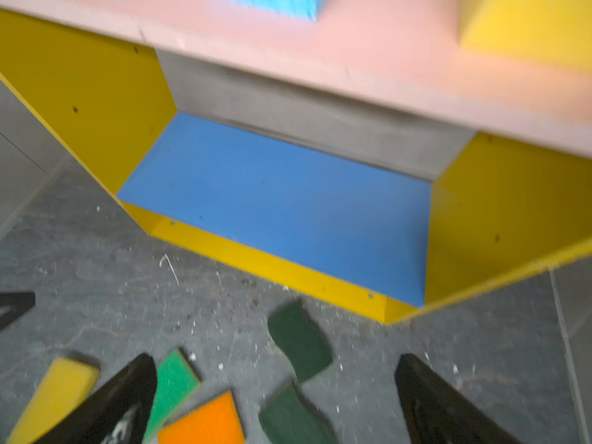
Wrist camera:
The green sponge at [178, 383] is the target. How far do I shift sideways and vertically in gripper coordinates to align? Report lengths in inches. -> left by 6.0 in; down by 11.9 in
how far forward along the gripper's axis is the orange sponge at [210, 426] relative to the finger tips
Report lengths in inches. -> approx. 5.6 in
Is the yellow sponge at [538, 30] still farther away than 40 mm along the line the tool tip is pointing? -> yes
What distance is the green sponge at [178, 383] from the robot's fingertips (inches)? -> approx. 15.2 in
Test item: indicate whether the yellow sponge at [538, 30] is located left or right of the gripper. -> right
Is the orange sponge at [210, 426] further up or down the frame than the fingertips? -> down
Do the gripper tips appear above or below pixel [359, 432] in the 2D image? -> above
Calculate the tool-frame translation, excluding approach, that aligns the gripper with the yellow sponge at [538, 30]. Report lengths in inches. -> right by 5.0 in; up by 4.3 in
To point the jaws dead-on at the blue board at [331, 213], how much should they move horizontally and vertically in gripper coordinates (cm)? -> right by 9.0 cm; down by 7.9 cm
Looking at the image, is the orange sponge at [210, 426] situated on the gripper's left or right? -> left
